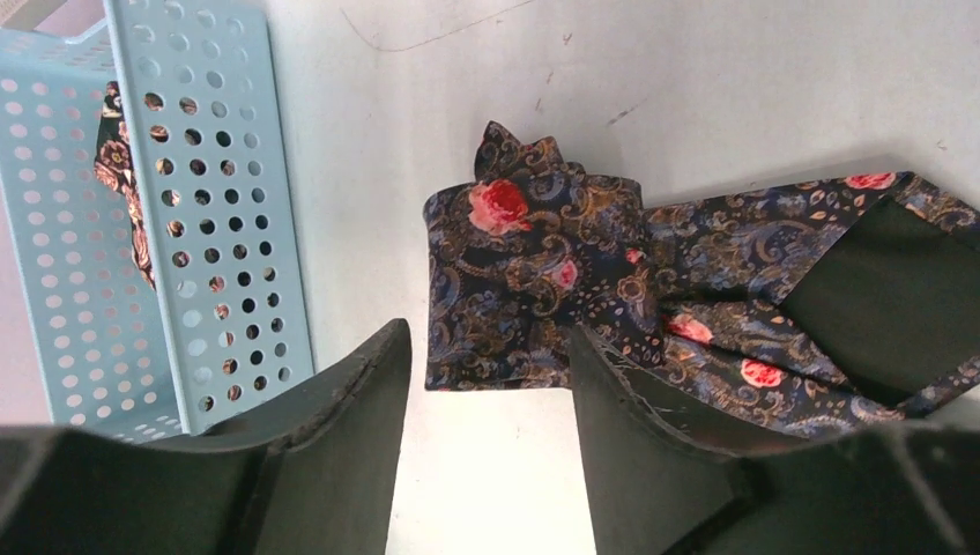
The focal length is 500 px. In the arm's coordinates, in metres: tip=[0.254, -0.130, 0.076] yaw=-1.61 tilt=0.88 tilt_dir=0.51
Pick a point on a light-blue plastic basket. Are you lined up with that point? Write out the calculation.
Light-blue plastic basket: pixel (148, 376)
Going straight down, the gripper lands at: (490, 335)
Error right in the image ~ -0.363 m
Error up in the image ~ -0.101 m
Image right, in the arm's axes = (cos(yaw), sin(yaw)) = (cos(-1.61), sin(-1.61)) = (-0.039, -0.999)
Image up, in the arm's axes = (-sin(yaw), cos(yaw)) = (0.999, -0.039)
Move = error right * image right + error up * image up = -0.363 * (-0.039, -0.999) + (-0.101) * (0.999, -0.039) = (-0.087, 0.367) m
Target = tip + move = (0.254, -0.130) + (-0.087, 0.367) = (0.167, 0.237) m
Distance to move = sqrt((-0.087)**2 + 0.367**2) = 0.377 m
Lined up (within 0.02 m)? 0.377 >= 0.02, so no
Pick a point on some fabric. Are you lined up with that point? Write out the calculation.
Fabric: pixel (675, 276)
Going straight down, the gripper lands at: (490, 335)
Error right in the image ~ 0.041 m
Error up in the image ~ 0.013 m
Image right, in the arm's axes = (cos(yaw), sin(yaw)) = (cos(-1.61), sin(-1.61)) = (-0.039, -0.999)
Image up, in the arm's axes = (-sin(yaw), cos(yaw)) = (0.999, -0.039)
Move = error right * image right + error up * image up = 0.041 * (-0.039, -0.999) + 0.013 * (0.999, -0.039) = (0.011, -0.041) m
Target = tip + move = (0.254, -0.130) + (0.011, -0.041) = (0.265, -0.171) m
Distance to move = sqrt(0.011**2 + (-0.041)**2) = 0.042 m
Lined up (within 0.02 m)? 0.042 >= 0.02, so no
